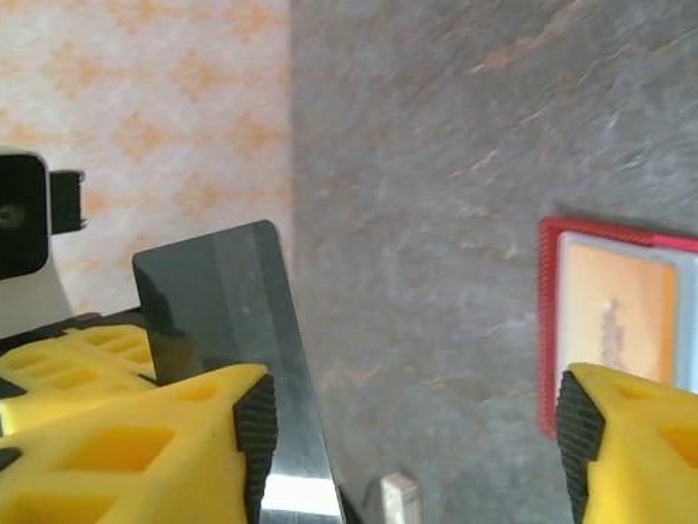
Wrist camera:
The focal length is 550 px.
Input: Compared with the jaws, is the yellowish-tan credit card at x=613, y=319 on the left or the right? Reply in plain English.
Output: I'm going with right.
Input: How far ahead, along the approach direction, is the yellowish-tan credit card at x=613, y=319 from the gripper fingers? Reply in plain English.
Output: Roughly 10.4 cm.
